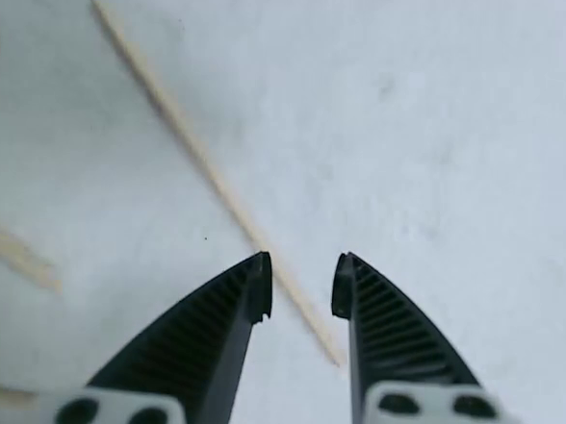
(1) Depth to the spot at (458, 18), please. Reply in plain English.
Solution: The camera is separated from the spot at (458, 18) by 19.0 centimeters.
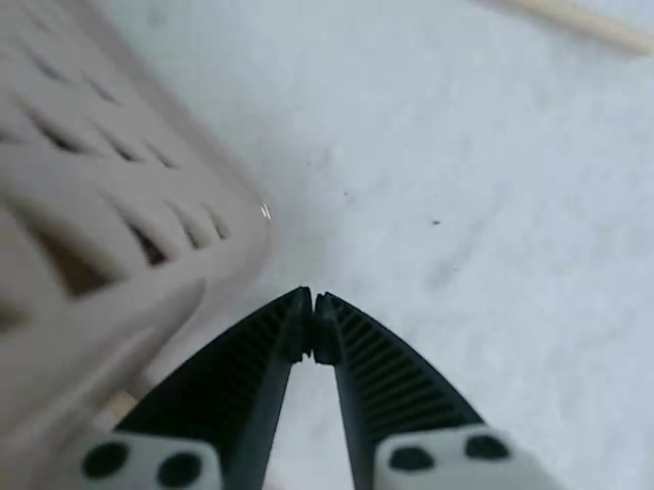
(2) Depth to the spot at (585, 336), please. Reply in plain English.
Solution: The camera is separated from the spot at (585, 336) by 15.3 centimeters.
